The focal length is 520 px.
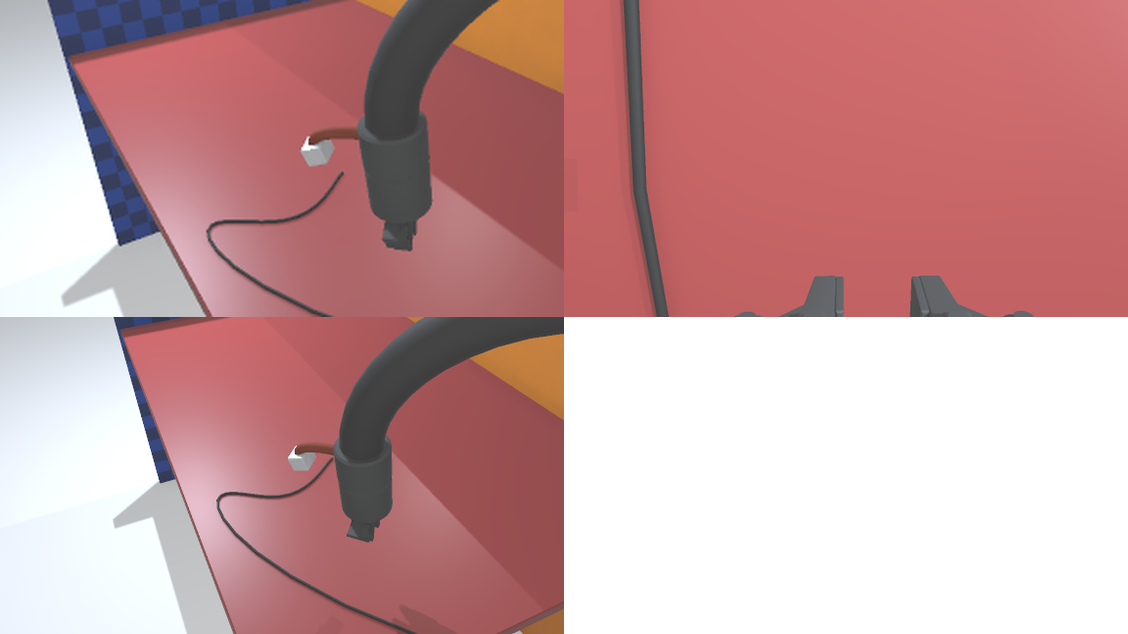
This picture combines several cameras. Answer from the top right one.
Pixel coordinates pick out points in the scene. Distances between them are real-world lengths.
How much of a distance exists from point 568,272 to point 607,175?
0.171ft

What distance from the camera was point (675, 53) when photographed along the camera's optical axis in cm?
19.7

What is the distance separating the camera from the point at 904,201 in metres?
0.235

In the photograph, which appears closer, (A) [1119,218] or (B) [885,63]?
(B) [885,63]

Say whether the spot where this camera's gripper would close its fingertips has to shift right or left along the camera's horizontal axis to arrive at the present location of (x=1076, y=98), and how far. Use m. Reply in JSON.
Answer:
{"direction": "right", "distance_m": 0.092}

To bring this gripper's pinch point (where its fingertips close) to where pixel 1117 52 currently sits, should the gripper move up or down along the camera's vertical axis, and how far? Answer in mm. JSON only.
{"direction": "up", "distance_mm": 88}

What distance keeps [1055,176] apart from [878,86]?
9.6 cm

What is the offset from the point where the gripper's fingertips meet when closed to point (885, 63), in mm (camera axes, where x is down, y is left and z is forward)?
(-81, -8, 63)

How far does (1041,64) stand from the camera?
217 mm

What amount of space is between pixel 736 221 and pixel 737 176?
0.022 meters

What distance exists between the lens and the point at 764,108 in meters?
0.210

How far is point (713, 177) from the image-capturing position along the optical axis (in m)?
0.219

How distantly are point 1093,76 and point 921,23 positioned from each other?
0.081 m

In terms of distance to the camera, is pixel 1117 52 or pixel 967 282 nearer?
pixel 1117 52

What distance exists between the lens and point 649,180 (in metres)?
0.216

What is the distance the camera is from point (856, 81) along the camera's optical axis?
0.689 feet

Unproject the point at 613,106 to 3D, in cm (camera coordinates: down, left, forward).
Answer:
(-2.0, 9.1, 20.2)

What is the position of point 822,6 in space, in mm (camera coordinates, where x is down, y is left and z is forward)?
(-58, 9, 197)

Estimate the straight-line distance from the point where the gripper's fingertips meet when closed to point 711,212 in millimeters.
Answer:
106

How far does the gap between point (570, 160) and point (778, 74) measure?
0.298ft

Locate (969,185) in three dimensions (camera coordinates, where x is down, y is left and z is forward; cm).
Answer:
(1.2, -5.6, 23.6)

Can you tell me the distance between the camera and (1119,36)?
0.710ft

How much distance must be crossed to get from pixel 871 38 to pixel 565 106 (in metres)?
0.122

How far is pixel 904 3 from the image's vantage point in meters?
0.200
